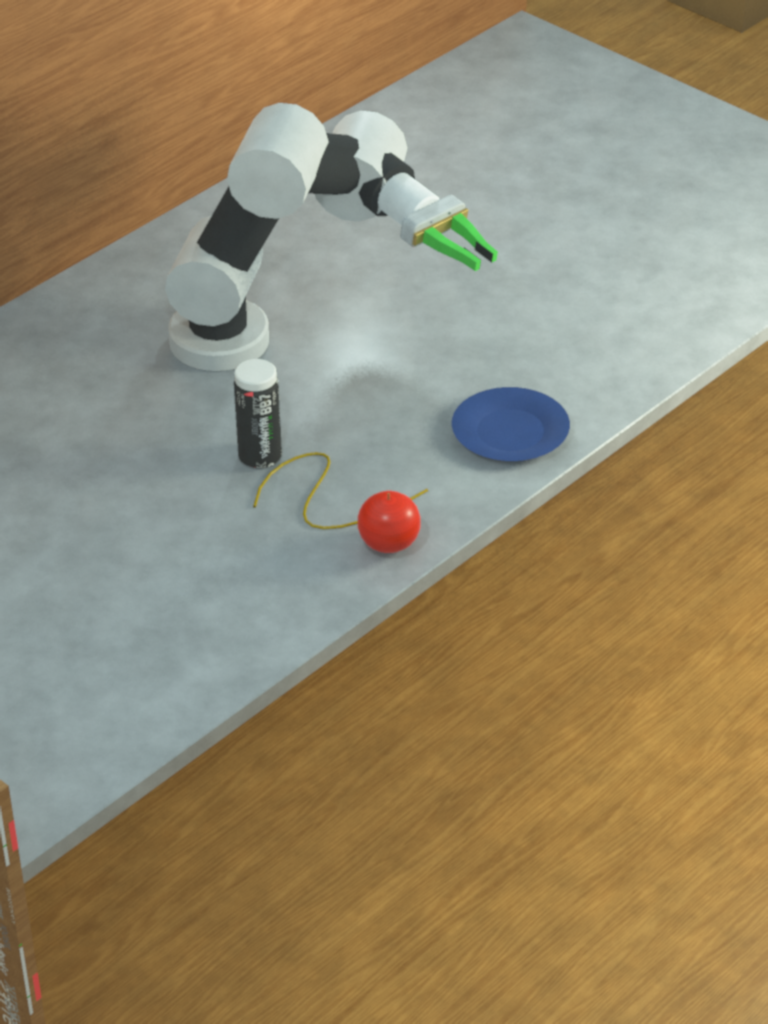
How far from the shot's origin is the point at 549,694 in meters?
4.086

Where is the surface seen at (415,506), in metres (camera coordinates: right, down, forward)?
(0.041, -0.007, 3.403)

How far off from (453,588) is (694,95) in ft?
2.952

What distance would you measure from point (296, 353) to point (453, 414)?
0.910 ft

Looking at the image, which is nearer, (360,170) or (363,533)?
(363,533)

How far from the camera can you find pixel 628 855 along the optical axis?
3829mm

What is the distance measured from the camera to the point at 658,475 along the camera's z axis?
448.8cm

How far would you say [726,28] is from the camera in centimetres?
562.6

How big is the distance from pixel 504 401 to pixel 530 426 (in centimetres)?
6.1

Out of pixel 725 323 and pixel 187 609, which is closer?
pixel 187 609

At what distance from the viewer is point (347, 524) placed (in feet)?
11.361

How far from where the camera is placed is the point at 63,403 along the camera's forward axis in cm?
367.5

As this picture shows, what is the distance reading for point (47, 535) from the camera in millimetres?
3460

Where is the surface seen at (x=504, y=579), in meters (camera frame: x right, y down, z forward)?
(0.198, 0.111, 4.291)

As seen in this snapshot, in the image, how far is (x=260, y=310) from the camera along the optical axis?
12.393 feet

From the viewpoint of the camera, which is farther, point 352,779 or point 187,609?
point 352,779

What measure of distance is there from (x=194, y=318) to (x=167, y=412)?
0.141 m

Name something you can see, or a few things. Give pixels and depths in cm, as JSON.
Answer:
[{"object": "plate", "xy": [510, 423], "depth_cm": 362.1}]
